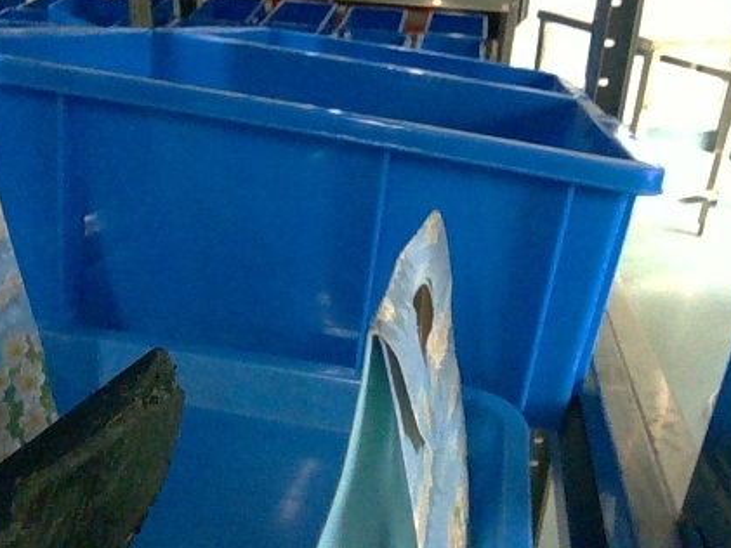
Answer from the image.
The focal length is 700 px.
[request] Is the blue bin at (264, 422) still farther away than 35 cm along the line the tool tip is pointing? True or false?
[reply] False.
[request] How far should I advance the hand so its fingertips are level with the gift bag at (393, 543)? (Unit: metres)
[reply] Roughly 0.043 m.
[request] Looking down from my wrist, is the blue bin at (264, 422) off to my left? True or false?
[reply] True.
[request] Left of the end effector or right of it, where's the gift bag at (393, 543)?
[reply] Left!
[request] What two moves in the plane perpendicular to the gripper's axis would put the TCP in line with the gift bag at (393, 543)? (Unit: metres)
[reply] Left by 0.012 m, down by 0.103 m.
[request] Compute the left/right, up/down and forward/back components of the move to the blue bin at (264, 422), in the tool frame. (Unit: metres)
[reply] Left by 0.092 m, down by 0.233 m, forward by 0.209 m.
